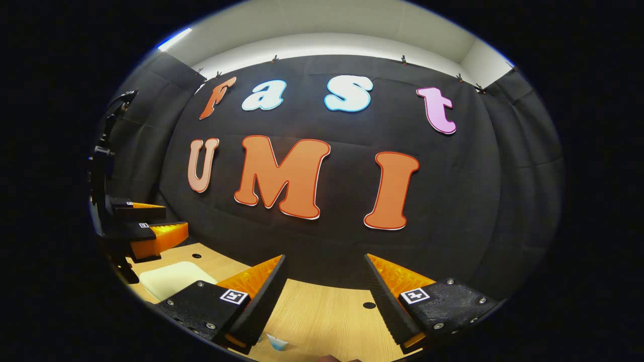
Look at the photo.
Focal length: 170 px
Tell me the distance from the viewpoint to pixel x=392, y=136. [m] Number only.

0.526

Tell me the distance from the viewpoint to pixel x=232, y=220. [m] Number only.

0.602

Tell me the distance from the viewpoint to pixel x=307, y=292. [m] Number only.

0.531

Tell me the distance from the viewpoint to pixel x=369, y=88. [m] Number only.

0.552

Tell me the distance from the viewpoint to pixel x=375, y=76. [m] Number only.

0.554

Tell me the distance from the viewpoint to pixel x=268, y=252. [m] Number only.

0.589

